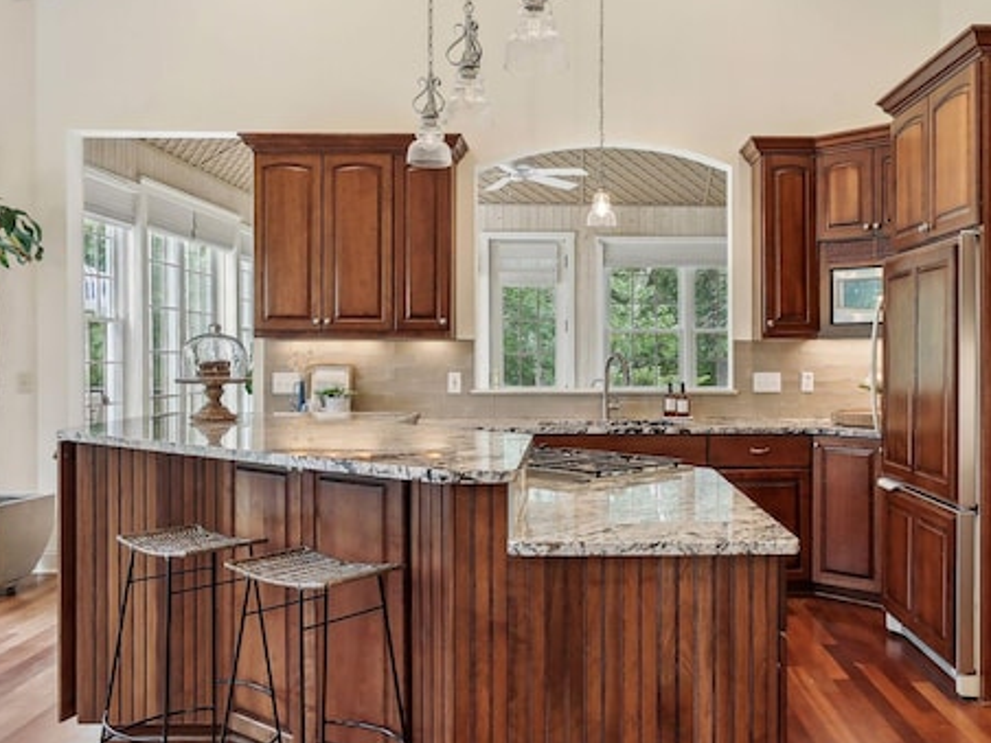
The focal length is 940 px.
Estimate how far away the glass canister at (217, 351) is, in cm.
369.5
